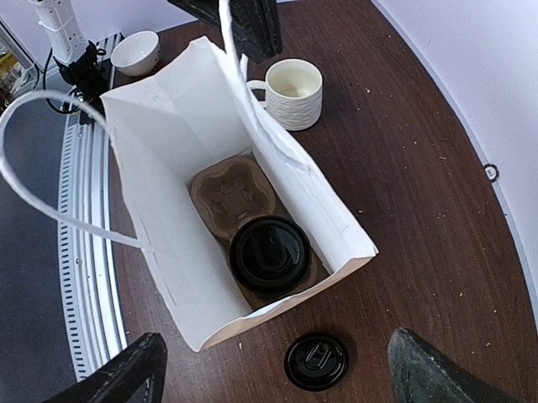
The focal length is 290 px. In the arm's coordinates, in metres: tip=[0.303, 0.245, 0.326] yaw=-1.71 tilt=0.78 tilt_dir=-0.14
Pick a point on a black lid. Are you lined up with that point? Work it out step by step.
Black lid: at (316, 361)
Spot straight below the gripper: (279, 316)
Error right in the picture ≈ 0.051 m
Error up in the picture ≈ -0.068 m
Picture right, in the arm's axes = (cos(yaw), sin(yaw)) = (cos(-1.71), sin(-1.71)) = (-0.139, -0.990)
Picture up, in the arm's axes = (-sin(yaw), cos(yaw)) = (0.990, -0.139)
Move = error right × picture right + error up × picture up = 0.051 × (-0.139, -0.990) + (-0.068) × (0.990, -0.139) = (-0.074, -0.041) m
Target = tip + move = (0.303, 0.245) + (-0.074, -0.041) = (0.229, 0.204) m
Distance to move = √((-0.074)² + (-0.041)²) = 0.085 m
Lined up (within 0.02 m)? 0.085 ≥ 0.02, so no
